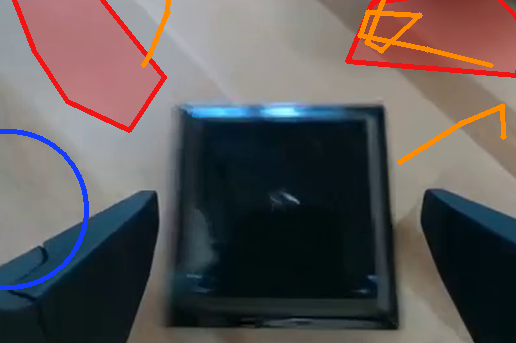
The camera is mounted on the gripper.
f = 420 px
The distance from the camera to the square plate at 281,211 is 11.2 cm.
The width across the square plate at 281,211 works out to 5.7 cm.
